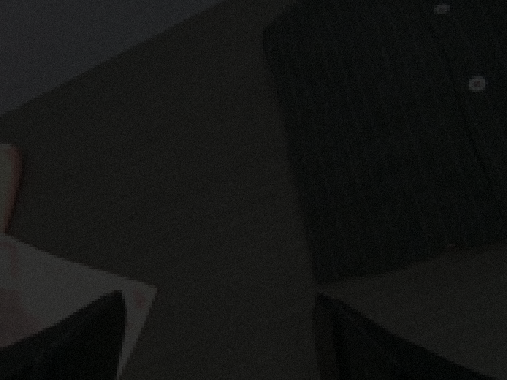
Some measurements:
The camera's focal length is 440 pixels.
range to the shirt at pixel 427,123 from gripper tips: 259 millimeters
